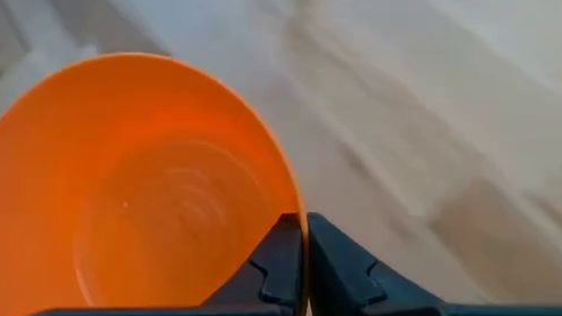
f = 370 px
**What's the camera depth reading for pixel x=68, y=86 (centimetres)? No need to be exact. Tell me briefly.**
It's about 12 cm away.

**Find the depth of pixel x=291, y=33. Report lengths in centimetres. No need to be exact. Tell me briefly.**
24 cm or so.

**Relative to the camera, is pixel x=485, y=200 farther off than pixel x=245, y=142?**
Yes

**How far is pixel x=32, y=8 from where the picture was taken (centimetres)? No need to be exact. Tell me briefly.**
Its depth is about 31 cm.

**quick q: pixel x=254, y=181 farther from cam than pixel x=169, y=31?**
No

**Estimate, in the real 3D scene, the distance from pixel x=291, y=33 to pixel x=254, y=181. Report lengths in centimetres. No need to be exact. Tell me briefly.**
Roughly 14 cm in a straight line.

